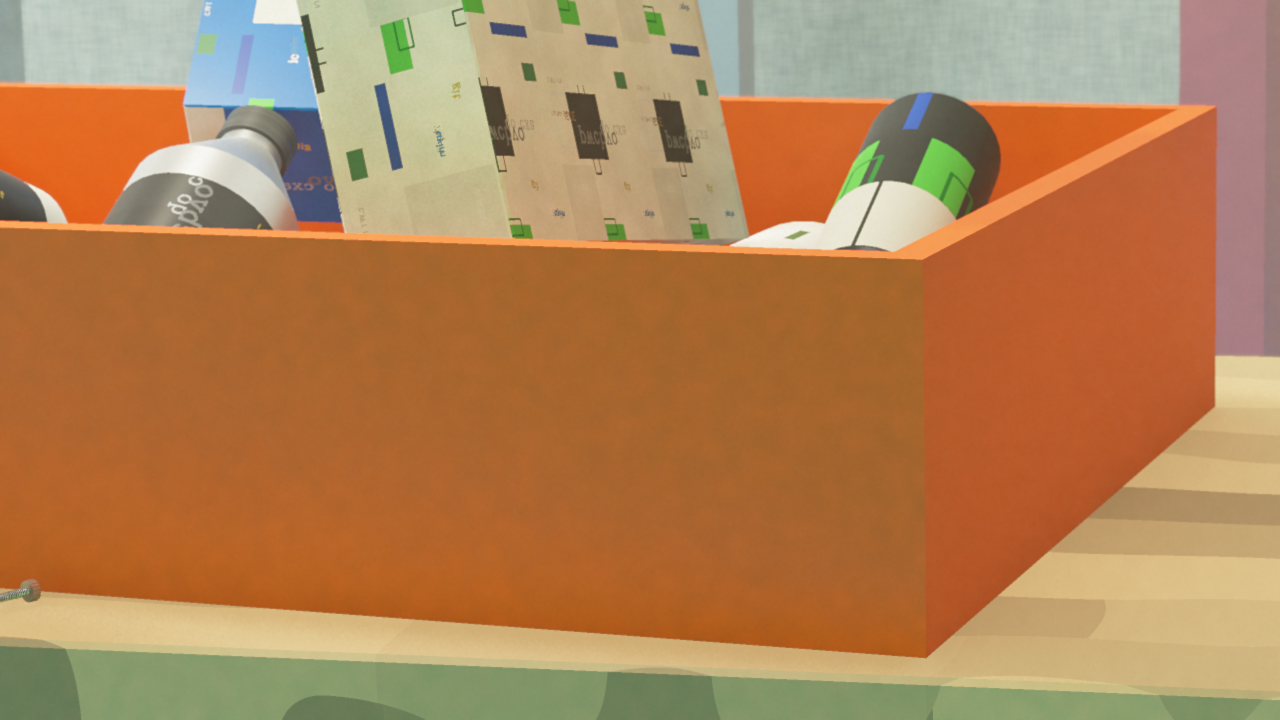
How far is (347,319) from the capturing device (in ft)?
3.726

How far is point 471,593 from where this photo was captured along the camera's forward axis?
1137 millimetres

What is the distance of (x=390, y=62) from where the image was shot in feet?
3.920

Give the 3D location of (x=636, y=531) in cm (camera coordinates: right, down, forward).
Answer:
(-0.1, 5.2, 111.3)

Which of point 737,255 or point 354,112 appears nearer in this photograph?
point 737,255

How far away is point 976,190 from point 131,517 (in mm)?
365

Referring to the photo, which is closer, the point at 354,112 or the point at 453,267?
the point at 453,267

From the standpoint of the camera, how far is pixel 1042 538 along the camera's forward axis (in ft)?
3.963

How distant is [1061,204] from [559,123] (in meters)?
0.171

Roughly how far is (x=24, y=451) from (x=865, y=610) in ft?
0.944

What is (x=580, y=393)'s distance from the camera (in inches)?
43.76

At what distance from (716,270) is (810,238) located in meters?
0.316

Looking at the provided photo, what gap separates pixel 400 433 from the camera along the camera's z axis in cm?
113.6

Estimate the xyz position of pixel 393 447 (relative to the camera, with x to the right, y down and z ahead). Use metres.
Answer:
(-0.077, 0.027, 1.138)

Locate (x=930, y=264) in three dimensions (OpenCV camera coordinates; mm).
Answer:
(85, -28, 1072)

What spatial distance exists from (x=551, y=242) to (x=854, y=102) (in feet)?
1.252

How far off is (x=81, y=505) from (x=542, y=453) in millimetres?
164

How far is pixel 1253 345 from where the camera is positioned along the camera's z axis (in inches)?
99.92

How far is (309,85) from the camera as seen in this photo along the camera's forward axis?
4.719 feet

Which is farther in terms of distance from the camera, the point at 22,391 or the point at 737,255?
the point at 22,391

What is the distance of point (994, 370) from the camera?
1.143 meters
